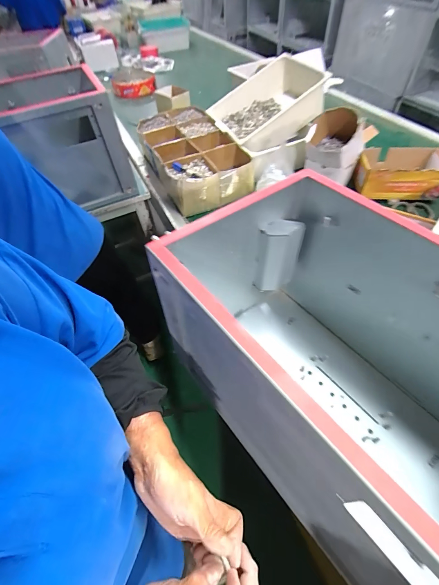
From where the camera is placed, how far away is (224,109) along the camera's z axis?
116.9cm

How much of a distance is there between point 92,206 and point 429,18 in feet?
5.400

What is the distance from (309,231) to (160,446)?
0.406 metres

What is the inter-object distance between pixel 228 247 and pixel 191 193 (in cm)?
36.4

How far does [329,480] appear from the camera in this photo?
0.281 m

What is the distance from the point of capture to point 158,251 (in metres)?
0.361

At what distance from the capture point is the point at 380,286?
0.488 meters

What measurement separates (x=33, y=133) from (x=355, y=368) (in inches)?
38.61

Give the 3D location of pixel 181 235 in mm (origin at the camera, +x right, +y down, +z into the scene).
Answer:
(-50, -74, 375)

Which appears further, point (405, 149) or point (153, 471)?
point (405, 149)

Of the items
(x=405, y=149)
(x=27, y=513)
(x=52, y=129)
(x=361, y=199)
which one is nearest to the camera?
(x=27, y=513)

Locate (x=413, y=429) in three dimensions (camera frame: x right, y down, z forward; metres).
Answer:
(0.342, 0.242, 0.506)

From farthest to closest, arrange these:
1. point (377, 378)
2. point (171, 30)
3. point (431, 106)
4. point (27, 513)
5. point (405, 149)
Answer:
point (171, 30), point (431, 106), point (405, 149), point (377, 378), point (27, 513)

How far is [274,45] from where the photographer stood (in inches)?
74.99

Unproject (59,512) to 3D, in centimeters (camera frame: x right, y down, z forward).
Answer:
(-10.9, 14.9, 19.5)

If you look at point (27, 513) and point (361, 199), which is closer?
point (27, 513)

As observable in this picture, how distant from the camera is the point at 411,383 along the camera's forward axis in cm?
52.2

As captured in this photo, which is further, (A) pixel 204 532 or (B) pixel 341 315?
(B) pixel 341 315

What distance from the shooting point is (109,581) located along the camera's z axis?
0.712ft

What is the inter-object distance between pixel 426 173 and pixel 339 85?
2.993 feet

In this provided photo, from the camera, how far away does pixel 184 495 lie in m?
0.268

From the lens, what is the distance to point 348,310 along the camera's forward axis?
561 millimetres

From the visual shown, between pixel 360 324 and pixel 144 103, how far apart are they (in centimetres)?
139.7
